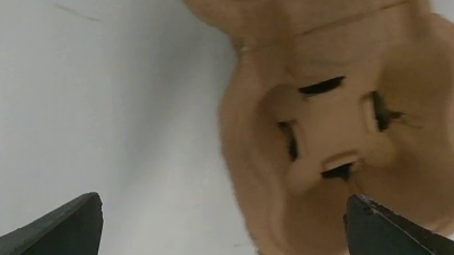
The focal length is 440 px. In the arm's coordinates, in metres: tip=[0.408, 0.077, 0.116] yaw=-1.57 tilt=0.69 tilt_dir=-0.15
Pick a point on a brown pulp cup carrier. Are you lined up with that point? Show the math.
Brown pulp cup carrier: pixel (357, 95)
Where the gripper would land if it went straight down: (202, 147)
Error right in the image ≈ 0.070 m
Error up in the image ≈ 0.031 m
Image right, in the arm's axes = (cos(yaw), sin(yaw)) = (cos(-1.57), sin(-1.57)) = (0.001, -1.000)
Image up, in the arm's axes = (-sin(yaw), cos(yaw)) = (1.000, 0.001)
Move = error right * image right + error up * image up = 0.070 * (0.001, -1.000) + 0.031 * (1.000, 0.001) = (0.031, -0.070) m
Goal = tip + move = (0.408, 0.077) + (0.031, -0.070) = (0.439, 0.007) m
Length of the move = sqrt(0.031^2 + (-0.070)^2) = 0.077 m
Lined up (within 0.02 m)? 0.077 >= 0.02, so no
